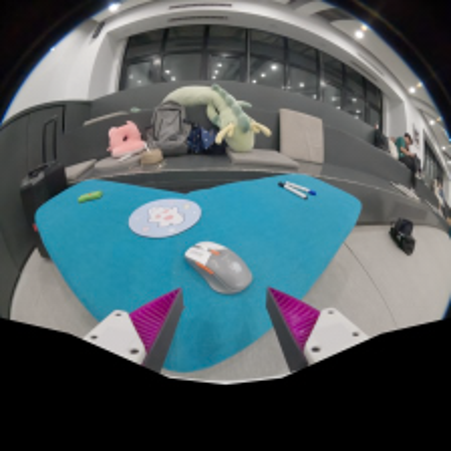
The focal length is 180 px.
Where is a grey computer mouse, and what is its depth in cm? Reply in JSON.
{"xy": [222, 270], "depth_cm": 26.2}
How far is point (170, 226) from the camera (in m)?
0.412
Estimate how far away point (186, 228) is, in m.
0.408
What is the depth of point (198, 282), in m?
0.281
